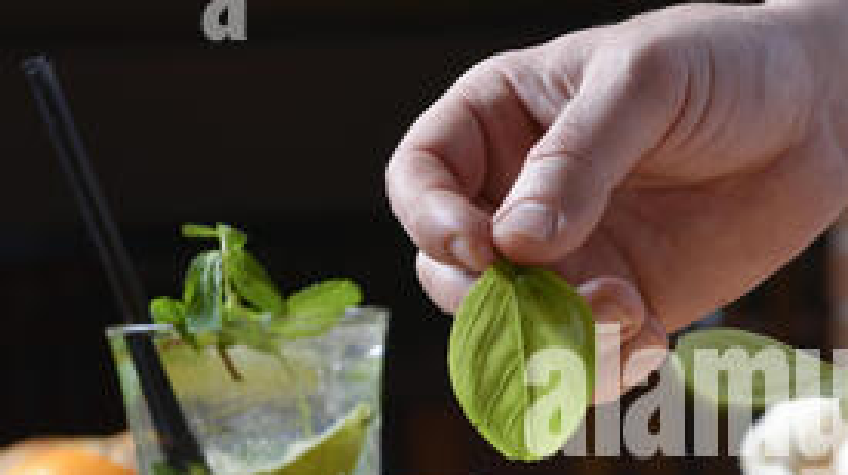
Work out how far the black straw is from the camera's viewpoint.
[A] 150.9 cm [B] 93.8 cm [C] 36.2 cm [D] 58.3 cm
B
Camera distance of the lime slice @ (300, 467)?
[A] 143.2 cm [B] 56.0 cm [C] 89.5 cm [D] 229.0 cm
C
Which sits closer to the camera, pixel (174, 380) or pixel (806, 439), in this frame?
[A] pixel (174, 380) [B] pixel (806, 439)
A
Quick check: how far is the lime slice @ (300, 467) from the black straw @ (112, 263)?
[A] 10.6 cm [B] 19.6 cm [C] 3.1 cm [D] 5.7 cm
A
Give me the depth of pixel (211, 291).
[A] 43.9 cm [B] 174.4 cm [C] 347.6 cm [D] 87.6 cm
D
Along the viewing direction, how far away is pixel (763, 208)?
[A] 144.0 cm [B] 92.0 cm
B
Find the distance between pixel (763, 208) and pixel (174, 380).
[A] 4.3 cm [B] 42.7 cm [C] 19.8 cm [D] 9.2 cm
C
